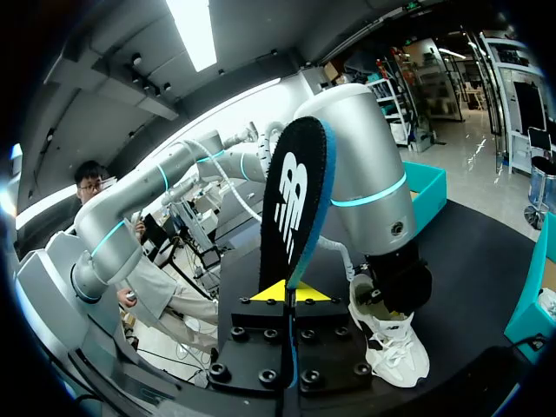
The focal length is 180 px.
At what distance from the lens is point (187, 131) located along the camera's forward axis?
3781 mm

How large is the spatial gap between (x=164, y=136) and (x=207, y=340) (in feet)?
15.629

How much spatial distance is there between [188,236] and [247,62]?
440.0 centimetres

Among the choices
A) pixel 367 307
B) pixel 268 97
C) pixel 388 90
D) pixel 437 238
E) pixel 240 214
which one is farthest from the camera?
pixel 268 97

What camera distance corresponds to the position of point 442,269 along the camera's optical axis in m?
0.346

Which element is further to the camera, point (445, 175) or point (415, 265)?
point (445, 175)

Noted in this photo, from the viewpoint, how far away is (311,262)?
2.087ft

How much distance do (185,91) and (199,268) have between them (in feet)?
13.672

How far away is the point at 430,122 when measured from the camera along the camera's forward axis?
2456 millimetres

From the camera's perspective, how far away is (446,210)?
0.483 m

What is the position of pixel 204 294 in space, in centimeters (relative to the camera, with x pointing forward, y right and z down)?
(176.9, -99.3, 91.3)

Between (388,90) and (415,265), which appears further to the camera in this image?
(388,90)

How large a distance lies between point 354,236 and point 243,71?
17.092 feet

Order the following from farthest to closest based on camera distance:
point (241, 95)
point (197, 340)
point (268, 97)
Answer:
point (268, 97) → point (241, 95) → point (197, 340)

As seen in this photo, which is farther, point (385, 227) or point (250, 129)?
point (250, 129)

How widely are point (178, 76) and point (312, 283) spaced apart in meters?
4.235

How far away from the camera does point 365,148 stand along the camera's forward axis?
154 millimetres

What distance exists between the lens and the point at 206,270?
5.707 ft

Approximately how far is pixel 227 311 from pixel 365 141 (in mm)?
703

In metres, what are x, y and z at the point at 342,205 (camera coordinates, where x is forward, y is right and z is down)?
(0.193, 0.055, -0.009)

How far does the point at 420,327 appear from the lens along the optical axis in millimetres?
269

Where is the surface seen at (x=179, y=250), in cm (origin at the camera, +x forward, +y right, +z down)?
(394.8, -285.3, 93.4)

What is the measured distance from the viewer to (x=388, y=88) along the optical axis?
2.303m
